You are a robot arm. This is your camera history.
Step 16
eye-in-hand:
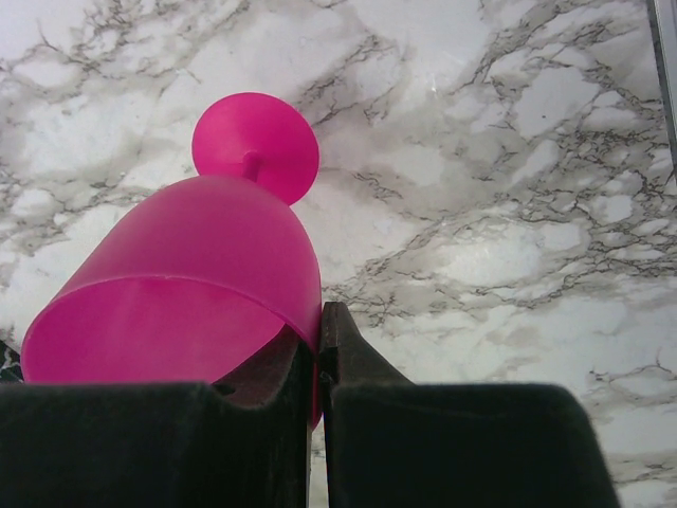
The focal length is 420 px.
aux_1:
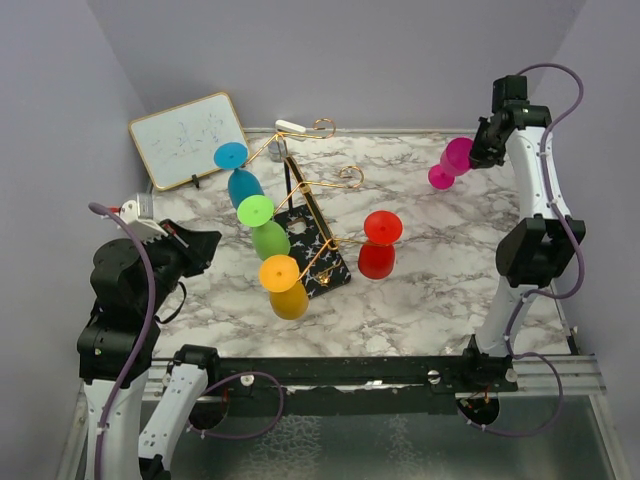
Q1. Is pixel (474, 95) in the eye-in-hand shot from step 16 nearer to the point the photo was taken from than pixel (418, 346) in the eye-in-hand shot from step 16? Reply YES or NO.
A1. YES

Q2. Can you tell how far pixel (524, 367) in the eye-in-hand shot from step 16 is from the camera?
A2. Roughly 14.3 inches from the viewpoint.

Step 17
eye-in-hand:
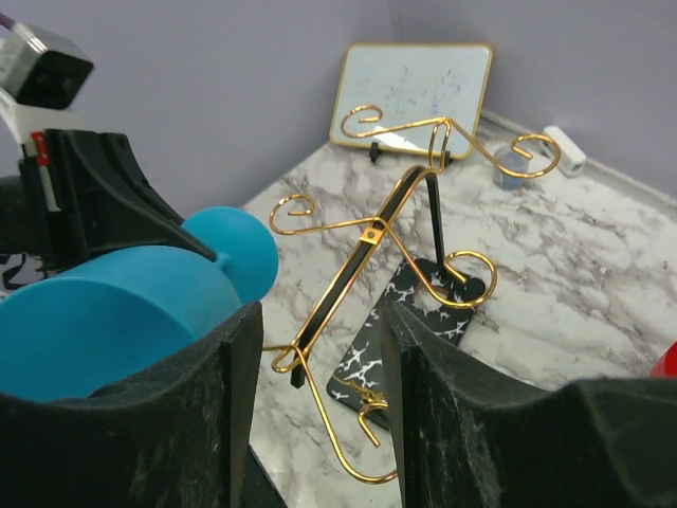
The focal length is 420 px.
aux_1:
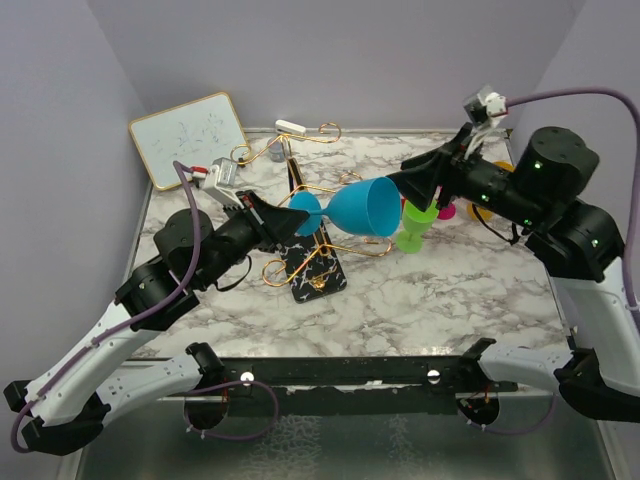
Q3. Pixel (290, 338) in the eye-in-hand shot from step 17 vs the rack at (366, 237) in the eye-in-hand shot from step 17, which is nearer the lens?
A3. Looks like the rack at (366, 237) in the eye-in-hand shot from step 17.

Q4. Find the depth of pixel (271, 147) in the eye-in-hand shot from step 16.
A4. Depth: 9.4 inches.

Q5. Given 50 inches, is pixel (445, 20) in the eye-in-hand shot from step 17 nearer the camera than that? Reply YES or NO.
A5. YES

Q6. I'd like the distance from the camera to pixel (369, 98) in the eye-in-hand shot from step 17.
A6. Estimated at 33.5 inches.

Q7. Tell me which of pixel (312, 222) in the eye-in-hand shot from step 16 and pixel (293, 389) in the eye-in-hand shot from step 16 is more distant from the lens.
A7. The farther one is pixel (312, 222) in the eye-in-hand shot from step 16.

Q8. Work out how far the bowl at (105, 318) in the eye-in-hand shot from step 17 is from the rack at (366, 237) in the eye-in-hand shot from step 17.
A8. roughly 11.6 inches

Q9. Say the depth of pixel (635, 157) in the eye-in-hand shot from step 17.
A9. Pixel (635, 157) in the eye-in-hand shot from step 17 sits about 26.3 inches away.

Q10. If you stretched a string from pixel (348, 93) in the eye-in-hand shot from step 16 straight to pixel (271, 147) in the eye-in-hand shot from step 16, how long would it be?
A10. Approximately 4.0 inches.

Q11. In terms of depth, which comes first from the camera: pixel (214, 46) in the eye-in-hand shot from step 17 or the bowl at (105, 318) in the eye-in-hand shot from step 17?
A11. The bowl at (105, 318) in the eye-in-hand shot from step 17 is closer to the camera.

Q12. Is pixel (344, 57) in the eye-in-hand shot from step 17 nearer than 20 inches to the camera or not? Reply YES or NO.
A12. NO

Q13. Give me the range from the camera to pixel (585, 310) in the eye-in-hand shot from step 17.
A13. It's 23.2 inches away.

